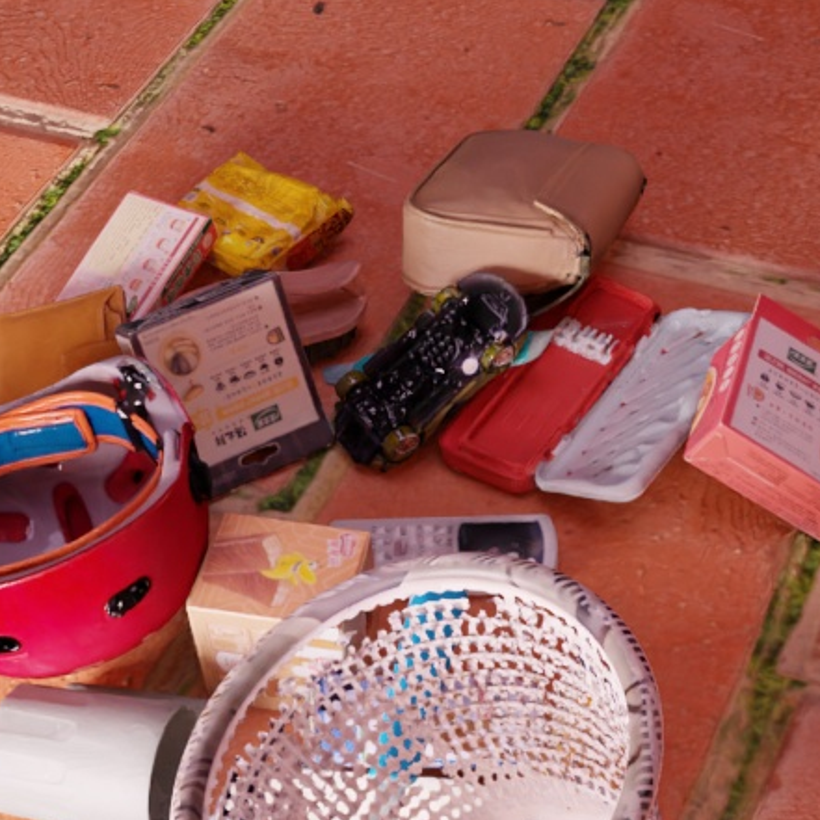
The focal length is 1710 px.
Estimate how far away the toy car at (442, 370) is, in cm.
115.1
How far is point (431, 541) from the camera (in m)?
1.088
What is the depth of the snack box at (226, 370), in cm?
116.8
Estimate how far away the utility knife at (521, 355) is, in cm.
118.7
